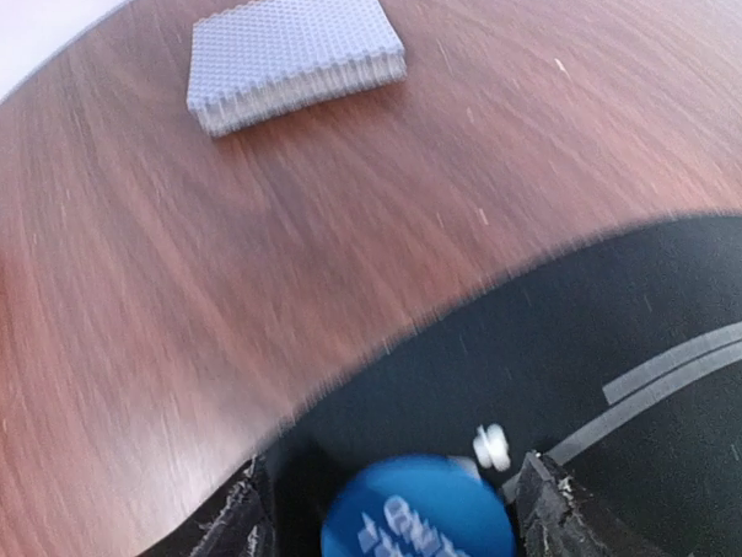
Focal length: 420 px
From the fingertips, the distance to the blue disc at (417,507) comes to 0.8 cm.
